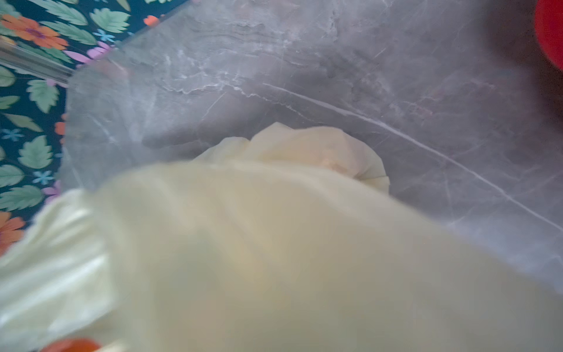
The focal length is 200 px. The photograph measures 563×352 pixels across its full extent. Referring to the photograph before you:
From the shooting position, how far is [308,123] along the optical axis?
233mm

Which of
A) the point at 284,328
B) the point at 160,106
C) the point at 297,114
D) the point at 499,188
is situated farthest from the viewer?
the point at 160,106

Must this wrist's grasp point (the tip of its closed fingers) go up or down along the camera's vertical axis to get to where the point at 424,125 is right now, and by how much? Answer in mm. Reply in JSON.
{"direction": "up", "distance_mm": 90}

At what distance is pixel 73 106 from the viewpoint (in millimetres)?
472

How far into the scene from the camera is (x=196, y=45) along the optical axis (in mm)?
323

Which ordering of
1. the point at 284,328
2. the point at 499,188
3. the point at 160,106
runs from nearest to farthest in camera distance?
the point at 284,328
the point at 499,188
the point at 160,106

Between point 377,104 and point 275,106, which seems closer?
point 377,104

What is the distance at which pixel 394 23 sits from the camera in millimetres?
207

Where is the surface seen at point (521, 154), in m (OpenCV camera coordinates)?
(0.185, -0.011, 0.159)

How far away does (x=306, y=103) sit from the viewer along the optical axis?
0.237 m

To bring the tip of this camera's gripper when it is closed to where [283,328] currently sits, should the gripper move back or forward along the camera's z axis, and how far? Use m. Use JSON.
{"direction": "back", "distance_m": 0.033}

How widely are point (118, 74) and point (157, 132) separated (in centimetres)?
19.0

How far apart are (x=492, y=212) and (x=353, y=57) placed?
0.616 feet

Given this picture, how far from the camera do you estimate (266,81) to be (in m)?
0.262

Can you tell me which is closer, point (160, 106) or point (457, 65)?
point (457, 65)

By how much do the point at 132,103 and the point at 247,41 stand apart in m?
0.267

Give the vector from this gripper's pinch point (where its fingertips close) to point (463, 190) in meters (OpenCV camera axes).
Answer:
(0.148, -0.034, 0.077)

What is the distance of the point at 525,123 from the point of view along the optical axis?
160 mm

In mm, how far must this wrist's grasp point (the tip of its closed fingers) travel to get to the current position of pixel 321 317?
78

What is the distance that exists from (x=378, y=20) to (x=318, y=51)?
6.9 cm

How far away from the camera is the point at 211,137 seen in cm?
29.0

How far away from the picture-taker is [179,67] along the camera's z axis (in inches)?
13.16

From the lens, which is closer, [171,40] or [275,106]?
[275,106]

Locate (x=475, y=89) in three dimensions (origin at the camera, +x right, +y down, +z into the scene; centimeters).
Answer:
(16.2, -6.7, 17.5)

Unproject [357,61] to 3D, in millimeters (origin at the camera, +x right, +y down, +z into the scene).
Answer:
(70, -113, 218)

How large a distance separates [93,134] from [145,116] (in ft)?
0.575

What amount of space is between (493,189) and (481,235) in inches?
1.49
